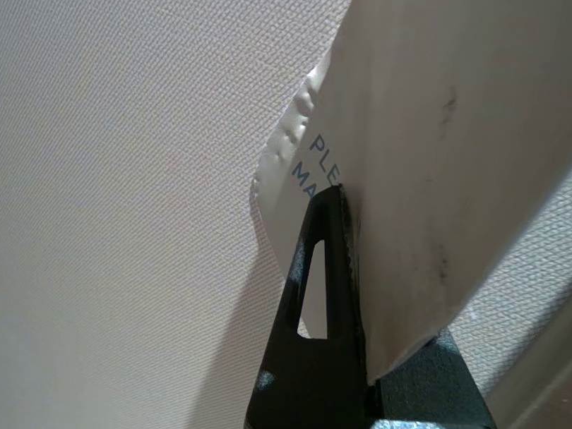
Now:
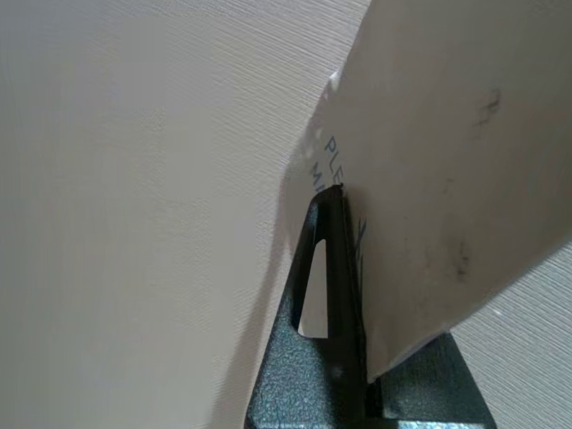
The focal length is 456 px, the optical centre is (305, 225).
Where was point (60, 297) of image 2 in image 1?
out of view
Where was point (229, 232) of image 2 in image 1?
[108, 188]
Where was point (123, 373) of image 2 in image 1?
[40, 343]
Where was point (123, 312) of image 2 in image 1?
[29, 282]
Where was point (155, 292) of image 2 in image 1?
[54, 257]
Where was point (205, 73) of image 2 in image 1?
[62, 27]
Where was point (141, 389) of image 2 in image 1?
[58, 357]
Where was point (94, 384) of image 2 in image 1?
[16, 358]
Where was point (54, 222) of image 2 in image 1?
out of view
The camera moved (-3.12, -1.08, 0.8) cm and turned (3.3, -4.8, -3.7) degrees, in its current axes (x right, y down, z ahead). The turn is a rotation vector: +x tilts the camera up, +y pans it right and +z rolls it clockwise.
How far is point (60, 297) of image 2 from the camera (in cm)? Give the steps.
In image 1: out of view, so can't triangulate
Depth ≈ 27.9 cm
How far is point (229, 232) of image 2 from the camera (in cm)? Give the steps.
In image 1: (108, 188)
Lens distortion: small
Corrected for the turn = (108, 188) rotated by (-3.3, 4.8, 3.7) degrees = (154, 204)
Parallax in x = 154 - 229 = -75 px
Pixels from centre = 154 - 305 = -151 px
Depth = (focal length × move right - pixels from centre × move ahead) / parallax = (456 × (-3.12) - (-151) × 0.8) / (-75) = (-1422.72 - (-120.8)) / (-75) = -1301.92 / (-75) = 17.4 cm
